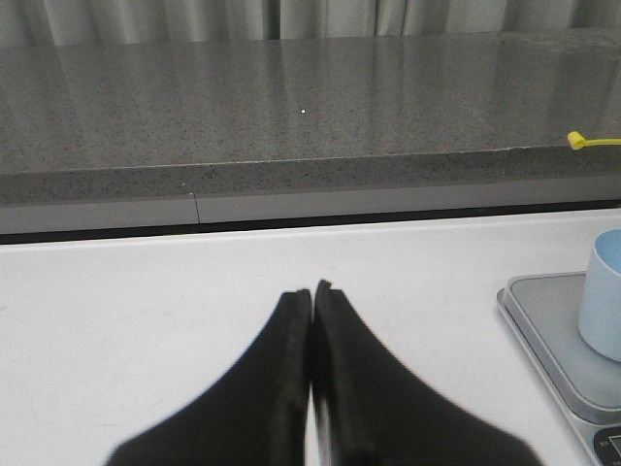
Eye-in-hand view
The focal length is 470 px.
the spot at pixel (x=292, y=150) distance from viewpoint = 57 cm
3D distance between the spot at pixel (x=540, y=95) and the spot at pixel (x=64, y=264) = 69 cm
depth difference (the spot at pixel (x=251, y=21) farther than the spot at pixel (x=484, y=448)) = 100 cm
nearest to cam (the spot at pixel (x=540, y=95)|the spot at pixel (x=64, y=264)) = the spot at pixel (x=64, y=264)
